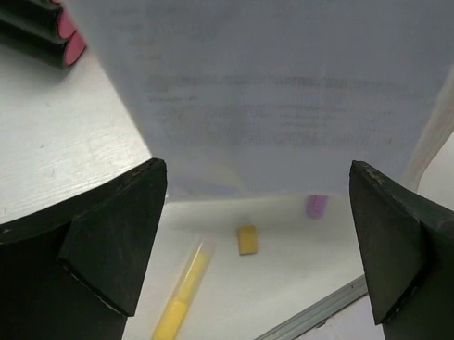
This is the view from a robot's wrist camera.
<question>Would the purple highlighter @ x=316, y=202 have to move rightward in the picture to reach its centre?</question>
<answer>no</answer>
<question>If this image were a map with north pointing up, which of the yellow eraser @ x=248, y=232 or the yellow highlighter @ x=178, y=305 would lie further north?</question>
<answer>the yellow eraser</answer>
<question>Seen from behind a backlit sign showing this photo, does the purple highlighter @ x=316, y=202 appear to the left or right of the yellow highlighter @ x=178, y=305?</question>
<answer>left</answer>
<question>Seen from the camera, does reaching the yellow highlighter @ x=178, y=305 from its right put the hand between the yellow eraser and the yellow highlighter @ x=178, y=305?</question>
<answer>yes</answer>
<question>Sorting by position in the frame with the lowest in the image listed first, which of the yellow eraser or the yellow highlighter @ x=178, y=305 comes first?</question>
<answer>the yellow highlighter</answer>
